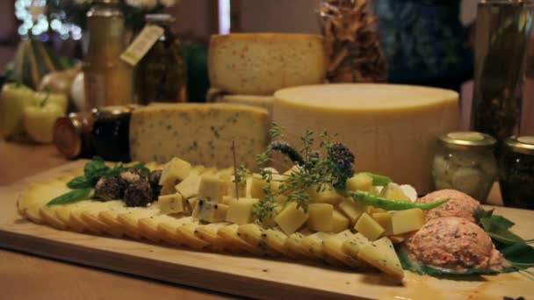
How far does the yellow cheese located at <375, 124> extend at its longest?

9 inches.

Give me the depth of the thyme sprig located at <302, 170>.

35 inches.

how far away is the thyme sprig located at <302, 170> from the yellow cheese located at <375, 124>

6 inches.

